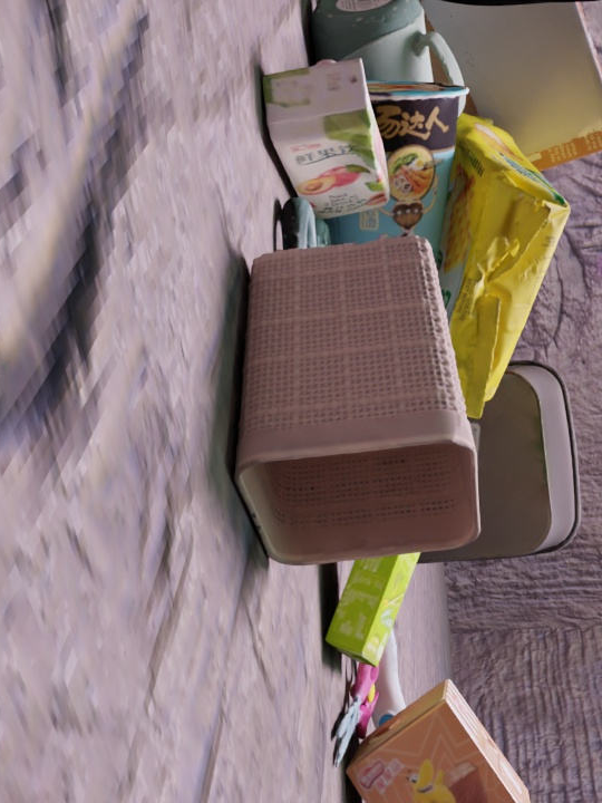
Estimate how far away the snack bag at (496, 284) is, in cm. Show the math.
Edge pixels: (510, 136), (473, 419)
Real size ≈ 20.6 cm
Size in pixels = √((510 − 473)² + (419 − 136)²) = 285 px
Focal length ≈ 1020 px
Distance from the camera = focal length × real size / size in pixels = 1020 × 20.6 / 285 = 73.7 cm
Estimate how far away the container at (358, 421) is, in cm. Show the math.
Edge pixels: (352, 244), (352, 560)
Real size ≈ 13.3 cm
Size in pixels = 560 − 244 = 316 px
Distance from the camera = focal length × real size / size in pixels = 1020 × 13.3 / 316 = 42.9 cm
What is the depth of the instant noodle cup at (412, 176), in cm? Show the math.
Edge pixels: (400, 83), (374, 240)
Real size ≈ 10.6 cm
Size in pixels = √((400 − 374)² + (240 − 83)²) = 159 px
Distance from the camera = focal length × real size / size in pixels = 1020 × 10.6 / 159 = 68.0 cm
